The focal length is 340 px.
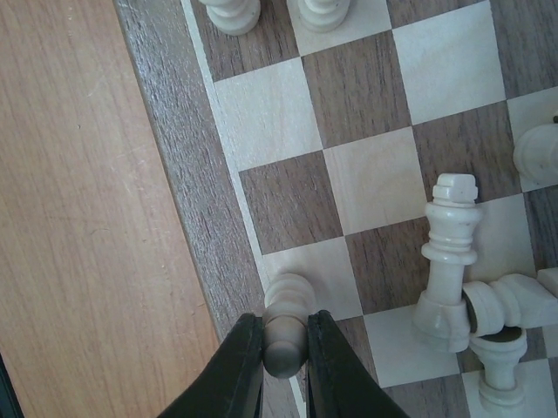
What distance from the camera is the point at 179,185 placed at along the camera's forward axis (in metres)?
0.120

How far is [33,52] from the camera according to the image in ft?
0.459

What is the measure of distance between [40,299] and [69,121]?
0.279ft

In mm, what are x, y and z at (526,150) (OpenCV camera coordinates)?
(76, -18, 103)

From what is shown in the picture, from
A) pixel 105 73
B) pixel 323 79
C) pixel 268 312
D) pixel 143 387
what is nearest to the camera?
pixel 268 312

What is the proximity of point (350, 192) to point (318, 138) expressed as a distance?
0.021 metres

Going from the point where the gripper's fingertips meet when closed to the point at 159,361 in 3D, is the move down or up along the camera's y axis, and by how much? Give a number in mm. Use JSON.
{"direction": "down", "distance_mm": 39}

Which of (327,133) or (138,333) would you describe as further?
(138,333)

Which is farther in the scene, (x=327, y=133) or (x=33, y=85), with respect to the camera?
(x=33, y=85)

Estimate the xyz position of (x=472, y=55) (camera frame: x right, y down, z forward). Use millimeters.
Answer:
(60, -48, 105)

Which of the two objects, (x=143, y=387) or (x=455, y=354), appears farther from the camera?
(x=143, y=387)

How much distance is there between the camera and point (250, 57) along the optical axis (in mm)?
111

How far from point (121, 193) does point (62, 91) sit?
0.049 meters

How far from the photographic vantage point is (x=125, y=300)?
0.514ft

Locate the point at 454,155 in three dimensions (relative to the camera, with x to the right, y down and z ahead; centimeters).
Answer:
(5.7, -1.7, 11.1)

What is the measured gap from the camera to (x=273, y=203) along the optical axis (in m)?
0.119

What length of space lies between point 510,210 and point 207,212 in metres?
0.102

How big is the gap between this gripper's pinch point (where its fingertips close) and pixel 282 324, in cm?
1.3

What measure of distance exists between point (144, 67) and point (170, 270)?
0.277ft

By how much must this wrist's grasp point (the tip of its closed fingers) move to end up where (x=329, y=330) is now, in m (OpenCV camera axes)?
(0.010, -0.007, -0.020)

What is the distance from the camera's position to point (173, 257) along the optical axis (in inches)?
5.95

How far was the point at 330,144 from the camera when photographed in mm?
114

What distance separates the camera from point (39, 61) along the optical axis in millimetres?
141

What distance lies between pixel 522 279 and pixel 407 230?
0.127ft

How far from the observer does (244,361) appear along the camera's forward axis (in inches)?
2.46

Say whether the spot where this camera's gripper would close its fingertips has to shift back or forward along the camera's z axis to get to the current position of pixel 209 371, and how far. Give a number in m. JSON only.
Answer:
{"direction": "back", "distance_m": 0.036}

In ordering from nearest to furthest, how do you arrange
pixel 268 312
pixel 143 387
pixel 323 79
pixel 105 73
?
pixel 268 312, pixel 323 79, pixel 105 73, pixel 143 387
